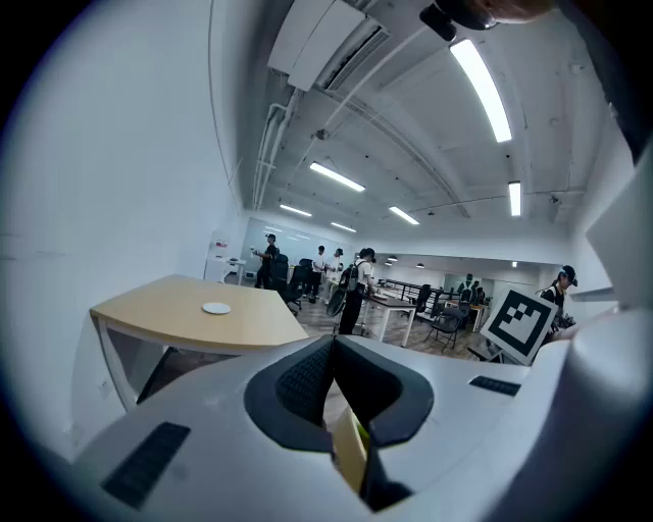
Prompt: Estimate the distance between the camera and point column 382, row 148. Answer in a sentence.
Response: The distance from the camera to point column 382, row 148 comes out to 8.2 ft.

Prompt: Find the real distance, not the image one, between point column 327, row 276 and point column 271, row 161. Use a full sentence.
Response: The Euclidean distance from point column 327, row 276 to point column 271, row 161 measures 9.9 ft.

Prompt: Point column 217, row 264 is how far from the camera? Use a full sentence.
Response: The camera is separated from point column 217, row 264 by 6.8 ft.

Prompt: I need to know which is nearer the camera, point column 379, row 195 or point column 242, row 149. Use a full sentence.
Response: Between point column 242, row 149 and point column 379, row 195, the nearer to the camera turns out to be point column 242, row 149.

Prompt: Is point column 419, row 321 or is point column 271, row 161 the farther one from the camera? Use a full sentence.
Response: Between point column 271, row 161 and point column 419, row 321, the one that lies farther from the camera is point column 419, row 321.

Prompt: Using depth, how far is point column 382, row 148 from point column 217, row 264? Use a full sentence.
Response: The 3D distance between point column 382, row 148 and point column 217, row 264 comes to 11.6 ft.

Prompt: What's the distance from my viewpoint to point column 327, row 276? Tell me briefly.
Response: Point column 327, row 276 is at a depth of 13.8 ft.

